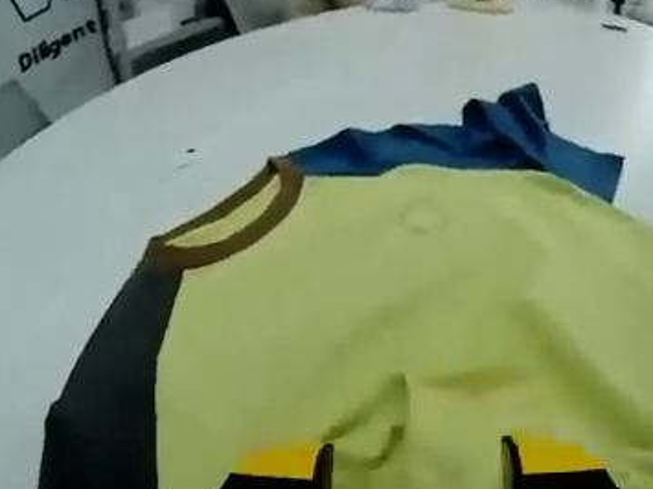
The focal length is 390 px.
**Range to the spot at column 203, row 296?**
around 233 mm

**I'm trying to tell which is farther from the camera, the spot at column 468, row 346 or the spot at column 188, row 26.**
the spot at column 188, row 26

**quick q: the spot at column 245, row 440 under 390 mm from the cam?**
yes

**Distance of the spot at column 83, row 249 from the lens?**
around 302 mm

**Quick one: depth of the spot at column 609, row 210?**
around 231 mm

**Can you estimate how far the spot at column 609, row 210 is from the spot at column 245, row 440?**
around 281 mm

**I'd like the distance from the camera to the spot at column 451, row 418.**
around 153 mm

